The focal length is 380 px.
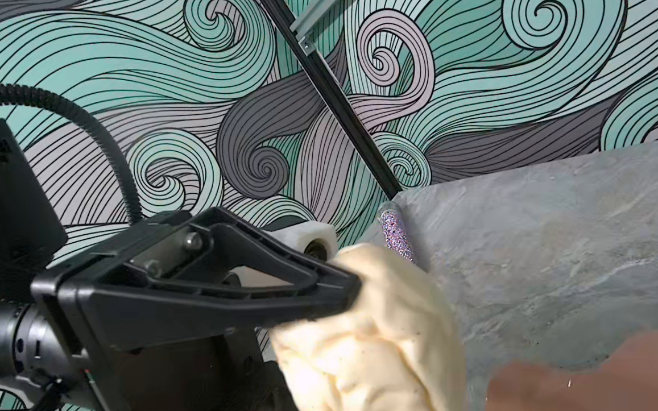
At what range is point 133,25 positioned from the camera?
69.7 cm

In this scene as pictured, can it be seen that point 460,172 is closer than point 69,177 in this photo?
No

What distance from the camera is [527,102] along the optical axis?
601 mm

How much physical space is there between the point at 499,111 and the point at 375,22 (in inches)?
10.17

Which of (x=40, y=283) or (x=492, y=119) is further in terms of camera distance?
(x=492, y=119)

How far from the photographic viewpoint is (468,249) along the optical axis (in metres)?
0.55

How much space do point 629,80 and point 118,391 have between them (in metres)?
0.61

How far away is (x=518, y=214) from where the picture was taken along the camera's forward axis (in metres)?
0.54

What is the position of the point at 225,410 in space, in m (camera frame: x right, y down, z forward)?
(-0.047, 0.089, 0.167)

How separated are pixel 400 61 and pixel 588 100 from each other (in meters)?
0.31

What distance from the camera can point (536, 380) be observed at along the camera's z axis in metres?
0.26

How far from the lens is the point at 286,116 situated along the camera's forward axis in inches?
32.87

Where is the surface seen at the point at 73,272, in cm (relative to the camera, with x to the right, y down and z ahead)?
(-8.3, 2.1, 12.5)

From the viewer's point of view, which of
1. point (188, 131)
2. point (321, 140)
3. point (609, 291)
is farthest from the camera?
point (321, 140)

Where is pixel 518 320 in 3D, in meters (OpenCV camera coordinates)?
(0.199, 0.115, 0.389)

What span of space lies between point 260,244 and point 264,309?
0.03 meters

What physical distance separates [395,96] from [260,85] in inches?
10.69

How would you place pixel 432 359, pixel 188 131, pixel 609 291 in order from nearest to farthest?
1. pixel 432 359
2. pixel 609 291
3. pixel 188 131

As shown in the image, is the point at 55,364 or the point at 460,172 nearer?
the point at 55,364

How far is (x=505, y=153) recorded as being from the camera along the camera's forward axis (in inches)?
26.60

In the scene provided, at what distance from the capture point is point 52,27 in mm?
635

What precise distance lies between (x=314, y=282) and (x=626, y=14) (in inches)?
21.29

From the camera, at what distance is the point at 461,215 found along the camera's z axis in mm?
634
